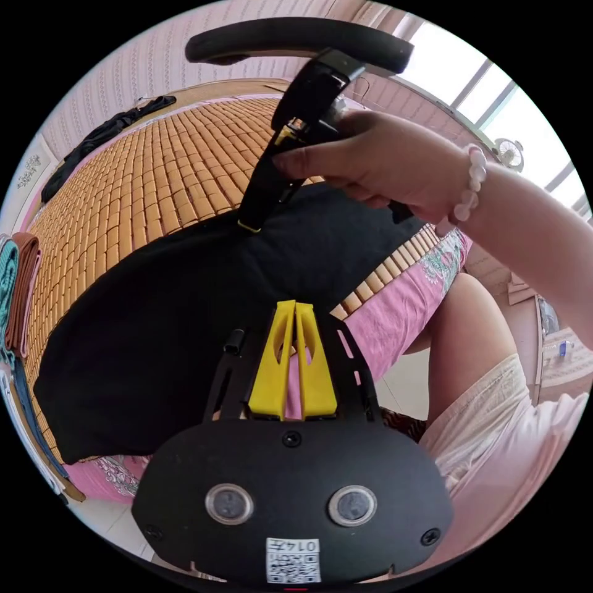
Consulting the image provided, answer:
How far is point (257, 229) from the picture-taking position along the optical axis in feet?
0.660

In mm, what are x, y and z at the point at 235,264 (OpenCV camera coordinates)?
(-72, -43, 189)

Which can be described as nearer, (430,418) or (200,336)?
(200,336)

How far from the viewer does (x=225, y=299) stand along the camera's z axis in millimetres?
175

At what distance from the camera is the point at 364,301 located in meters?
0.222

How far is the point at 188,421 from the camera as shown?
132 mm

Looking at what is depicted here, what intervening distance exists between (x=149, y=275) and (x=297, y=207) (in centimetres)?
22.2

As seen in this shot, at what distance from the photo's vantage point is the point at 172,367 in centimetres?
14.3

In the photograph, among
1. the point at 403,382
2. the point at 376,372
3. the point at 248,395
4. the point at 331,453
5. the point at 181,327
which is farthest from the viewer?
the point at 403,382

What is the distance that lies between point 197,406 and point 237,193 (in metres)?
0.289

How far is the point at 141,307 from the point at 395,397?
109.5 cm

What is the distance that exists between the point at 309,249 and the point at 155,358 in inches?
8.64

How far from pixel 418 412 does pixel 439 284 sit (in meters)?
0.997

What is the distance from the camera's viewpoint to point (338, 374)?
7.4 centimetres

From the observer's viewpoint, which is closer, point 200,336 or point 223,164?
point 200,336

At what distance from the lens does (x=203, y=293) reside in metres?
0.171

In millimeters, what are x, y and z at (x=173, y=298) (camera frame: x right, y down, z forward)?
(-137, -4, 162)

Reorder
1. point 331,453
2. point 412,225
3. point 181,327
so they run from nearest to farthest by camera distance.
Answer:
point 331,453
point 181,327
point 412,225

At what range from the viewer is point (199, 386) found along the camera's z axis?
146mm

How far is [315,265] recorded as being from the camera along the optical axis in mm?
213

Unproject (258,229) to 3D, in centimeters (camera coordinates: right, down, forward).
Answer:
(-4.9, -9.0, 20.1)

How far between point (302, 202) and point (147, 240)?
236mm
